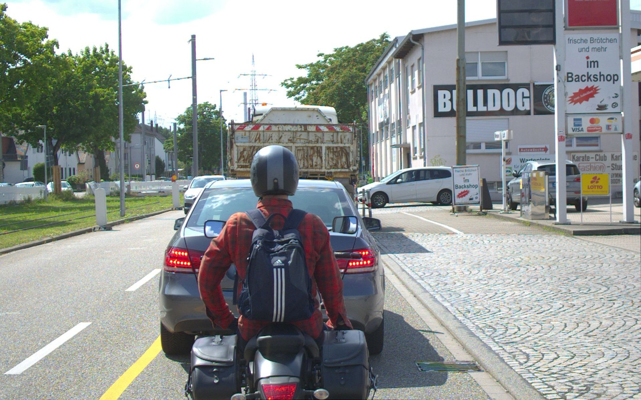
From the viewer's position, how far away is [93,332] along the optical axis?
11036mm

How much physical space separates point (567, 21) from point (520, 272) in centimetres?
1132

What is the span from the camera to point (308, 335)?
214 inches

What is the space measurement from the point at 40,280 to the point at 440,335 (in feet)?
25.1

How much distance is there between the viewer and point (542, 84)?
50164 millimetres

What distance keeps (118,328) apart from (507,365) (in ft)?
13.7

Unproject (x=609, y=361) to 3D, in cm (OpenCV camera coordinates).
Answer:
(226, 128, 889)

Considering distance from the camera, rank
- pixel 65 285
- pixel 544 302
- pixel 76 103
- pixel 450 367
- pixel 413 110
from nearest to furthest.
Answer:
1. pixel 450 367
2. pixel 544 302
3. pixel 65 285
4. pixel 413 110
5. pixel 76 103

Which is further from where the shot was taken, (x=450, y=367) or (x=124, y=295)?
(x=124, y=295)

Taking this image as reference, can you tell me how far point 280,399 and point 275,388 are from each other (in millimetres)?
59

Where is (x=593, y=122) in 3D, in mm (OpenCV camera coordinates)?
(6260, -1656, 26076)

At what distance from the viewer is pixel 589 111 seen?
26.2m

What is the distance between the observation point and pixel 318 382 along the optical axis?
5.10m

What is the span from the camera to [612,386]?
808 cm

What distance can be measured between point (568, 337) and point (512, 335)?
50cm

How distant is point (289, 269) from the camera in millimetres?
5203

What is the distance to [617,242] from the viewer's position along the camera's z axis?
21804 millimetres

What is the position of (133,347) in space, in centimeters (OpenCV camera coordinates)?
(-162, 133, 1006)

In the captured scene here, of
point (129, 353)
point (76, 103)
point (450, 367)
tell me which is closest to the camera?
point (450, 367)

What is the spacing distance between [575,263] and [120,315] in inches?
309

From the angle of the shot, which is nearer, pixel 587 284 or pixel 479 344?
pixel 479 344

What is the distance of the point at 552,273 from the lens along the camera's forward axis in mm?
15859

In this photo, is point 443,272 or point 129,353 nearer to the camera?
point 129,353
